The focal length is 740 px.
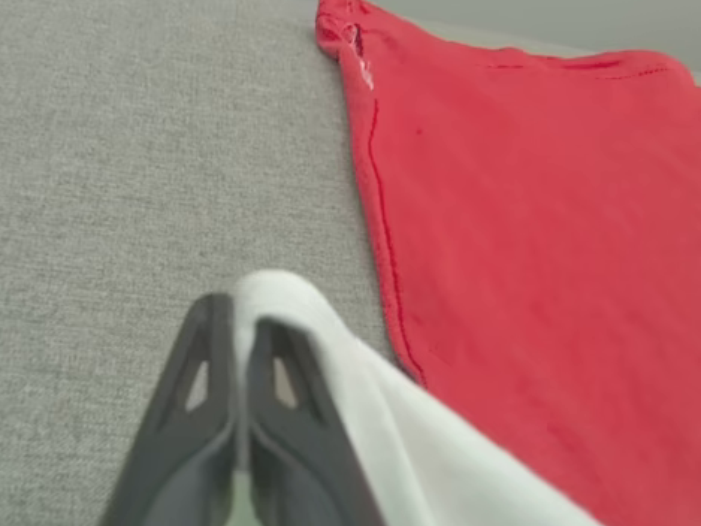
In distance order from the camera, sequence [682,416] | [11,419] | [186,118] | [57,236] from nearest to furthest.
[11,419], [57,236], [682,416], [186,118]

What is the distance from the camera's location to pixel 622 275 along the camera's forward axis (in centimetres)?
26.5

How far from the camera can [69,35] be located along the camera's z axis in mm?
285

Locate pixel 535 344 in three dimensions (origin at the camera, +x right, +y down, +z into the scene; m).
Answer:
(0.053, 0.024, 0.225)

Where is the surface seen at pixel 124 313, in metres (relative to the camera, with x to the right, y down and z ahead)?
(-0.061, 0.014, 0.191)

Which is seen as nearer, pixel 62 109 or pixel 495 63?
pixel 62 109

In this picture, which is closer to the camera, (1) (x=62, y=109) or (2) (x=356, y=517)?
(2) (x=356, y=517)

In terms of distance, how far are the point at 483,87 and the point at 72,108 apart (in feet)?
0.582

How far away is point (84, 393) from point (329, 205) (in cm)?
10.9

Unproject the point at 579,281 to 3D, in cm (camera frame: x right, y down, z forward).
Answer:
(7.3, 0.6, 25.5)

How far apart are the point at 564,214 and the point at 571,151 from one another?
0.155ft

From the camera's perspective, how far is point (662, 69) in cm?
39.3

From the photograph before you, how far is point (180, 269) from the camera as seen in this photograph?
20.8 cm

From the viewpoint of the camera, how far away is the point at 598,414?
217 mm

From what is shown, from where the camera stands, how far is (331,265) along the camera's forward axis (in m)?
0.228

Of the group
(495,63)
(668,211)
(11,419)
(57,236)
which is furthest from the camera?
(495,63)

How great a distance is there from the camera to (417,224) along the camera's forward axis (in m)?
0.248

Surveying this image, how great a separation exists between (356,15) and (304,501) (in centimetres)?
30.2

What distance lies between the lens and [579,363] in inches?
8.96

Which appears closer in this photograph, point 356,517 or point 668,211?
point 356,517

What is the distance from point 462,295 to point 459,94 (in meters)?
0.124

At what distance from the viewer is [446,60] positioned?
33.9 cm

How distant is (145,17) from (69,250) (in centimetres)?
15.8
